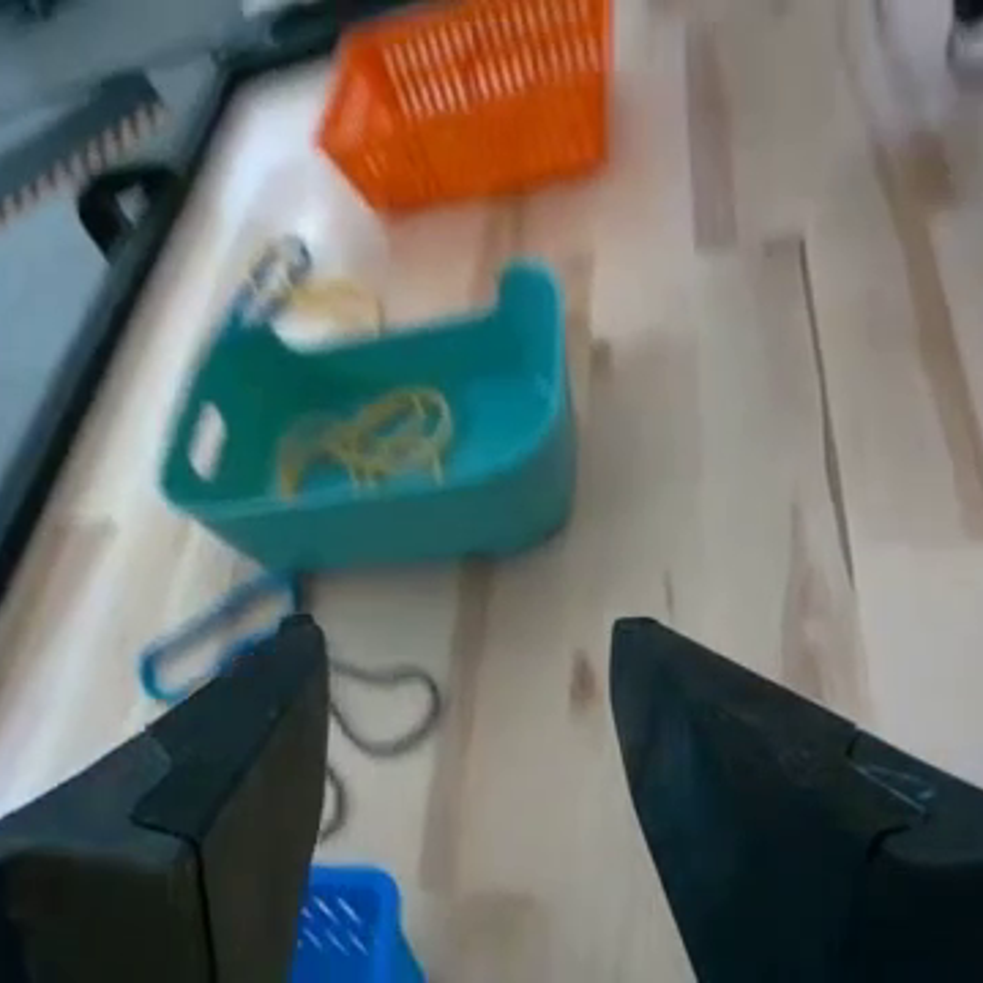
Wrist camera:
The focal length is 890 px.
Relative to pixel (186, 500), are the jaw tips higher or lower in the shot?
lower
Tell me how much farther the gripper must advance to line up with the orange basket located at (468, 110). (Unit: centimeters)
about 36.0 cm
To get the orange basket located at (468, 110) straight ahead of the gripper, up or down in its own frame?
up
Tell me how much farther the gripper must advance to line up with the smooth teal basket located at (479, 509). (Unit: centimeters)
about 18.0 cm
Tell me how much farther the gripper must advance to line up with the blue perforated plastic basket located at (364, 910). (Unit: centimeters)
about 7.8 cm
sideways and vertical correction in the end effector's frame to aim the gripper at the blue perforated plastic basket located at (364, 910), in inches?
0.7 in left, 4.7 in down
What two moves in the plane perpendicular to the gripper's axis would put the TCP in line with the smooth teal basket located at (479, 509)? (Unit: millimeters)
18 mm right, 48 mm down
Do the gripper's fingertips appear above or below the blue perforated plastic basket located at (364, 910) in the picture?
above
